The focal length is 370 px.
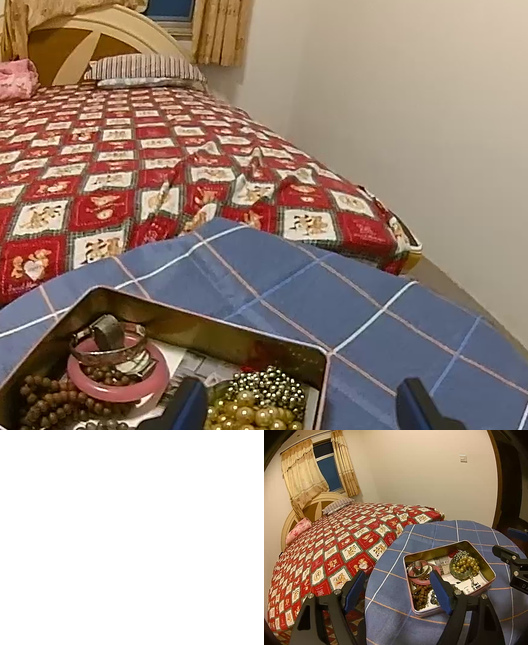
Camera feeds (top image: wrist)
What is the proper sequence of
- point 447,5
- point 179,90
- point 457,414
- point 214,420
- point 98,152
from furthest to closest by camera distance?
1. point 179,90
2. point 447,5
3. point 98,152
4. point 457,414
5. point 214,420

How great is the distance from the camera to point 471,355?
312 millimetres

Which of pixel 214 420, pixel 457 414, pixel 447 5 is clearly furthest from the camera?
pixel 447 5

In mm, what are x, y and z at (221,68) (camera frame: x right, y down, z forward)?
(-293, -974, 2312)

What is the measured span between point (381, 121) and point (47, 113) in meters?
1.505

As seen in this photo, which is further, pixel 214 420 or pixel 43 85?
pixel 43 85

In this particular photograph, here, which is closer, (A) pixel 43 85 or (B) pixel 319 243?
(B) pixel 319 243

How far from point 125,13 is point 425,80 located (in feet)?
5.497

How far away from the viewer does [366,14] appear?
180.0 centimetres

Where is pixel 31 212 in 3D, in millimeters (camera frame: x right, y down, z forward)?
(-333, -20, 459)

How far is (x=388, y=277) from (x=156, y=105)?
118.9 centimetres

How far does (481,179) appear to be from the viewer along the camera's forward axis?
127.3 centimetres

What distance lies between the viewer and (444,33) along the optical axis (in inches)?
53.51

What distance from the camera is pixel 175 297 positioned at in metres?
0.348

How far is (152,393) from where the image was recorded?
0.233m

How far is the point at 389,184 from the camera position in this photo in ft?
5.791

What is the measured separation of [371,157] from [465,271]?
78.7cm

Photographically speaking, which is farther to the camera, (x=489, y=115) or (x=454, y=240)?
(x=454, y=240)

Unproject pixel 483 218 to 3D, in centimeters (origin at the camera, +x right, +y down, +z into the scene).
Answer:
(84.9, -2.1, 127.1)

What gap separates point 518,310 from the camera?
1.115 m

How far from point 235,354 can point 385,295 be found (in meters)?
0.194

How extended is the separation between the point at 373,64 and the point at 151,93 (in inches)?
44.10

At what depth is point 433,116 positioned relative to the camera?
1472mm
